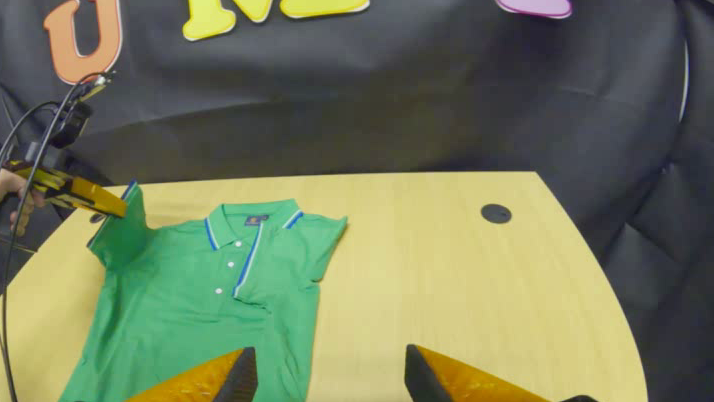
Along the depth axis, pixel [79, 315] lies beyond pixel [70, 350] by 6 centimetres.
The nearer to the camera, of the green shirt seen at [202, 317] and pixel [362, 141], is the green shirt seen at [202, 317].
The worktop seen at [463, 297] lies at a distance from pixel [362, 141] of about 37 centimetres.
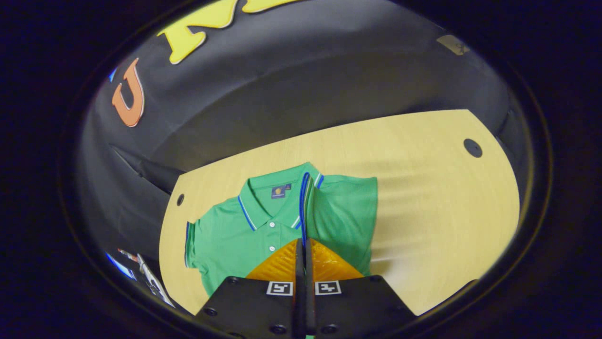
The nearer to the camera, of pixel [175, 210] and pixel [268, 224], is pixel [268, 224].
Pixel [216, 77] lies at a distance from the shirt seen at [236, 236] of about 35 centimetres.
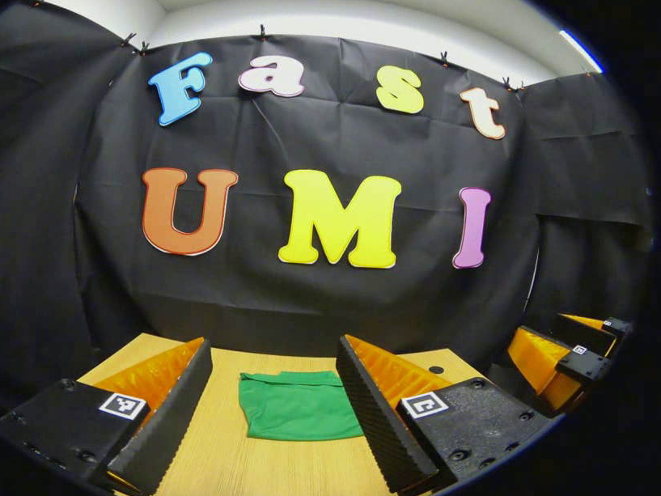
The nearer to the camera, of pixel [188, 170] and the shirt seen at [298, 415], is the shirt seen at [298, 415].
The shirt seen at [298, 415] lies at a distance from pixel [353, 294] of about 41 centimetres.
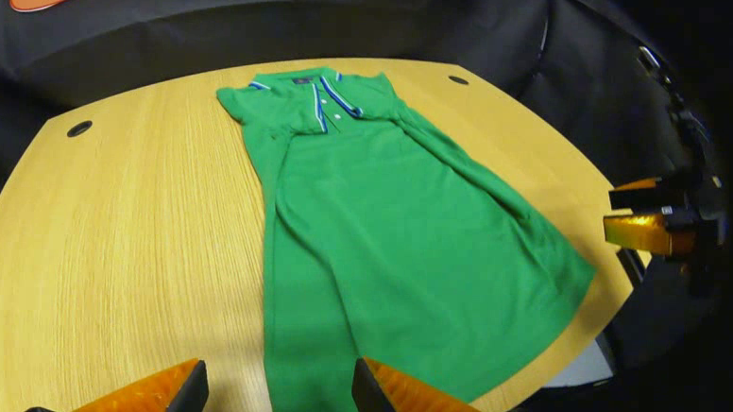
The nearer to the camera, of pixel [504, 274] and pixel [215, 85], is pixel [504, 274].
The green polo shirt seen at [404, 251] lies at a distance from the wooden table seen at [111, 261] of about 27 centimetres.
